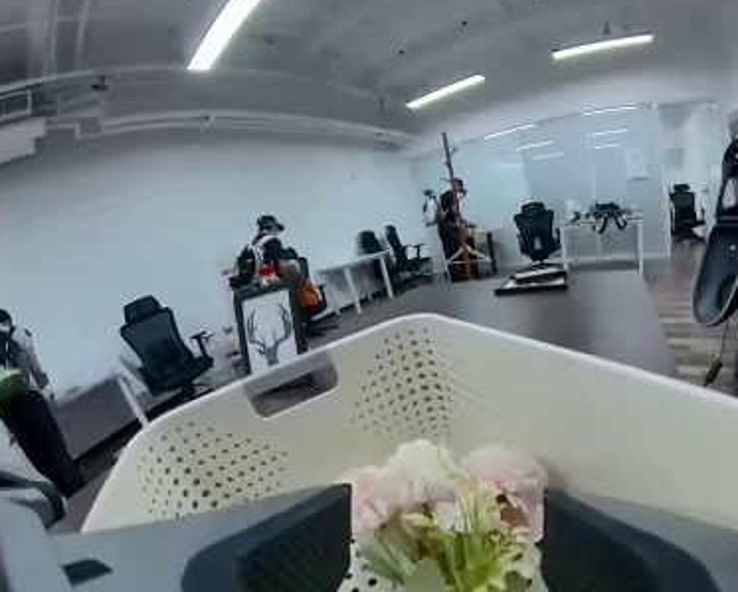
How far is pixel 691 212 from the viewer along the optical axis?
282.9 cm

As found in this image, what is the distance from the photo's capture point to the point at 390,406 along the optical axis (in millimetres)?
257

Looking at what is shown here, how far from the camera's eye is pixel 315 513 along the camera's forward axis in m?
0.07

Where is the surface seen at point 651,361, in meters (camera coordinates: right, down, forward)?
(0.362, 0.073, 0.271)

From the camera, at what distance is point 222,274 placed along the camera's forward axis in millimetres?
3668

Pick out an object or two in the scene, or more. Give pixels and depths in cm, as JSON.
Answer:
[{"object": "blooms", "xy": [444, 492], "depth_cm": 12.5}]

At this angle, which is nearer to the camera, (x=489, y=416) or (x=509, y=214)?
(x=489, y=416)

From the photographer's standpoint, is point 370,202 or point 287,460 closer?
point 287,460

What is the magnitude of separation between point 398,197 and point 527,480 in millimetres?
6130

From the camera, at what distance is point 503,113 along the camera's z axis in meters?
4.25

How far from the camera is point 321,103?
4433 mm

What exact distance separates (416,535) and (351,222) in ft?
17.02

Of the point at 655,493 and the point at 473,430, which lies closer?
the point at 655,493

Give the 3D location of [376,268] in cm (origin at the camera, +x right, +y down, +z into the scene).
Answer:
(13.1, -48.6, 533.4)

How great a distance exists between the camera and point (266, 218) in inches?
154.35

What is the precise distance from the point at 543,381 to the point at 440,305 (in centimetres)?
69.6

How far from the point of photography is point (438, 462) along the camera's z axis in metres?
0.14

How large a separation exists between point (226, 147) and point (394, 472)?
459.5cm
